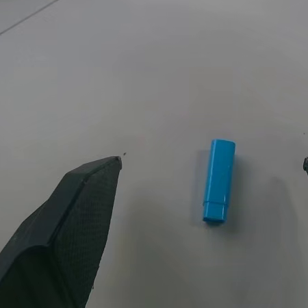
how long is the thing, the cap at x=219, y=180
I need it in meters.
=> Approximately 0.03 m.
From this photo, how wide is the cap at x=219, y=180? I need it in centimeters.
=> 1 cm or so.
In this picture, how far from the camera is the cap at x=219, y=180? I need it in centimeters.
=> Looks like 11 cm.
